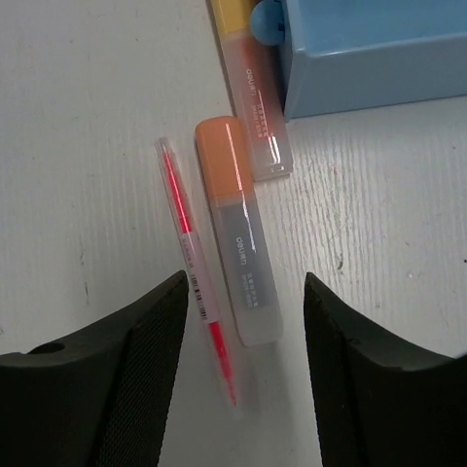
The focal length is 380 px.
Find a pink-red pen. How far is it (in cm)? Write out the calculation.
Pixel: (178, 201)
Endpoints: (160, 138), (236, 407)
Size in the image = sqrt((236 - 160)**2 + (407 - 138)**2) = 280 px
True size ~ 14.9 cm
Distance from the camera = focal length * true size / size in the image = 380 * 14.9 / 280 = 20.2 cm
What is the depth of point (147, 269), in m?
0.205
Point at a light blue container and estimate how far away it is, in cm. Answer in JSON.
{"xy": [351, 53], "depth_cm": 14.0}
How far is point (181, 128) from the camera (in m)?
0.208
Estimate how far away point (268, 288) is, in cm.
19.4
